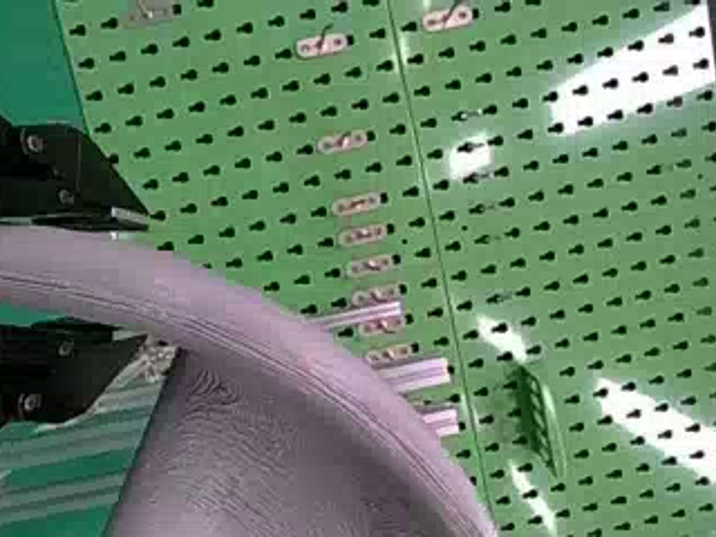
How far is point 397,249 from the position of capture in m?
0.786

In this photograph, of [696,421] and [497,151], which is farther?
[696,421]

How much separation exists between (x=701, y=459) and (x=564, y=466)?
0.806 ft

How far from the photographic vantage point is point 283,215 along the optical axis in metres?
0.767

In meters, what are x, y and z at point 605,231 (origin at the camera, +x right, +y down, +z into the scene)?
(0.408, -0.061, 0.810)

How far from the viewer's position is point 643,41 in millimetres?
786

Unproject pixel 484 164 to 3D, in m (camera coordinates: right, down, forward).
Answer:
(0.203, -0.167, 0.785)

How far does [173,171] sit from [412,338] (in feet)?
1.539

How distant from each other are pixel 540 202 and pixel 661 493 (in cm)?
56.1

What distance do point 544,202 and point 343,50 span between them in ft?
1.325

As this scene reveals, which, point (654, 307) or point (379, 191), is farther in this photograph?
point (654, 307)

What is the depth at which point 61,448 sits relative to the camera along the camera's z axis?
36.1 centimetres

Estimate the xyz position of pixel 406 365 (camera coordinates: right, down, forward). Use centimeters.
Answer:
(3.6, 7.3, 36.4)

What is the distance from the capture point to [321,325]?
76.7cm

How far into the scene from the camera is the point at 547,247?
31.68 inches

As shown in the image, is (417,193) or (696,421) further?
(696,421)

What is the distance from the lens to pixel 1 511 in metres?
0.360

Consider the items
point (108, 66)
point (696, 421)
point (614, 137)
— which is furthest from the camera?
point (696, 421)

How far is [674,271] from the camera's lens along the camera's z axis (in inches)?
32.45

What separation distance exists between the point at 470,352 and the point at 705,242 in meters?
0.435

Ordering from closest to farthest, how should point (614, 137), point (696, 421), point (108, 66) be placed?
point (108, 66) < point (614, 137) < point (696, 421)

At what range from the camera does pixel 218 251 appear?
765 mm

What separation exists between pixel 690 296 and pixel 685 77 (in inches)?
14.19
